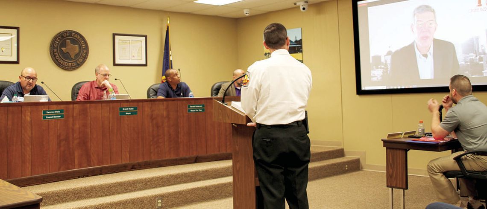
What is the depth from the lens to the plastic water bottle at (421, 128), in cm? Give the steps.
Edges: (422, 120), (420, 135)
Physical size across the view ~ 15.9 cm
Size in pixels = sqrt((422 - 420)**2 + (135 - 120)**2) = 15 px
Focal length ~ 430 px
Distance = focal length * physical size / size in pixels = 430 * 15.9 / 15 = 455.8 cm
